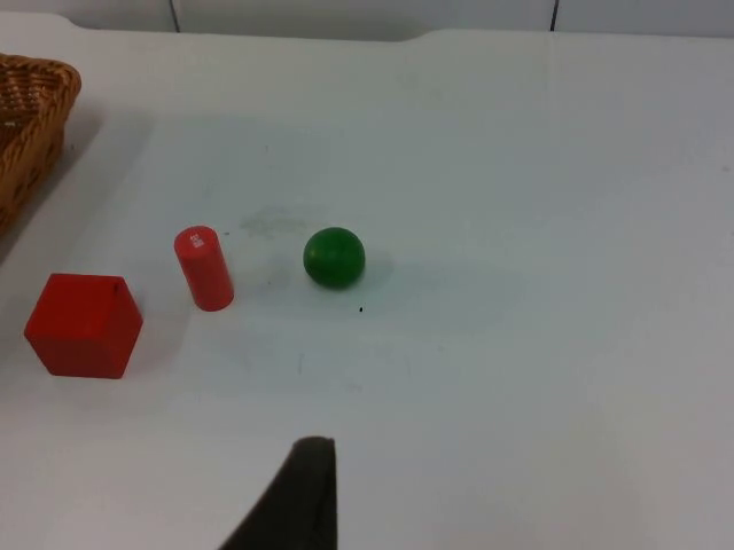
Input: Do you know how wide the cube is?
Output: 7.3cm
